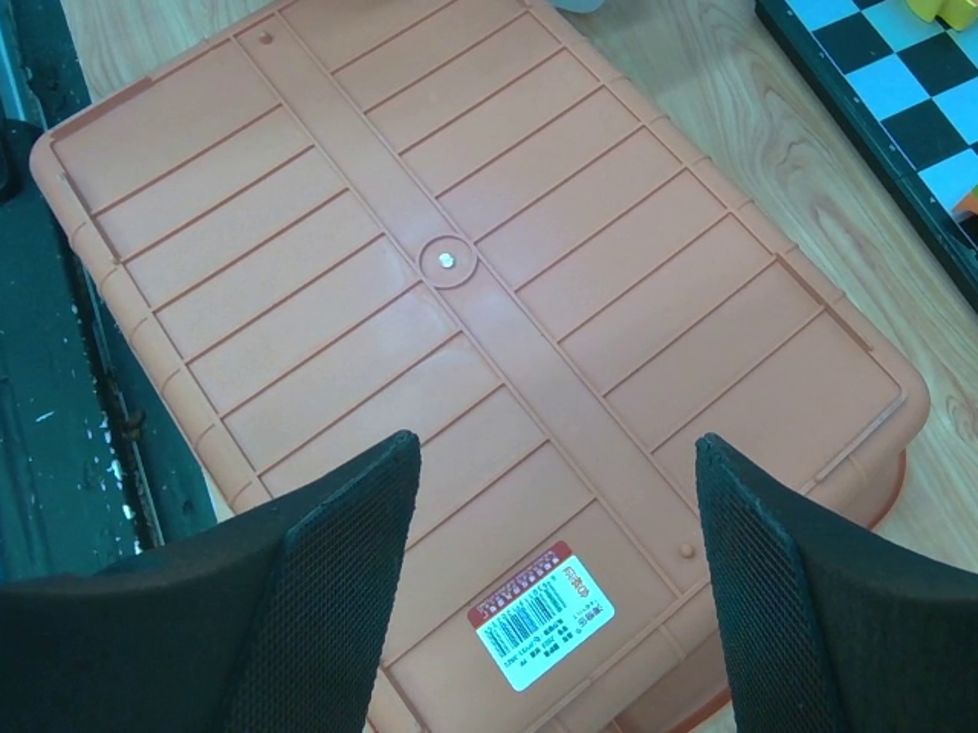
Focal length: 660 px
### 1 centimeter wide hole, the barcode label at (563, 610) pass or not
No

### The barcode label at (563, 610): how long? Answer in cm. Just the number.
3.9

